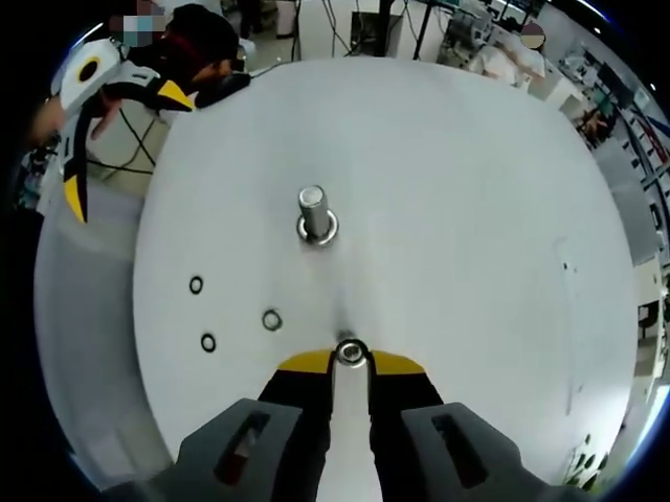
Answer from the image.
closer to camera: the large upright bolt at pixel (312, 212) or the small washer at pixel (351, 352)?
the small washer
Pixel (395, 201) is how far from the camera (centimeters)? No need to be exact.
22 cm
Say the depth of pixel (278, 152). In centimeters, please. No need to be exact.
23 cm
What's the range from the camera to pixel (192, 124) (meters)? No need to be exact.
0.26 m
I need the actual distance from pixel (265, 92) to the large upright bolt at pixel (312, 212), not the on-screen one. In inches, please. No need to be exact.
11 in
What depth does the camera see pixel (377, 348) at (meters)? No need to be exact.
0.18 m
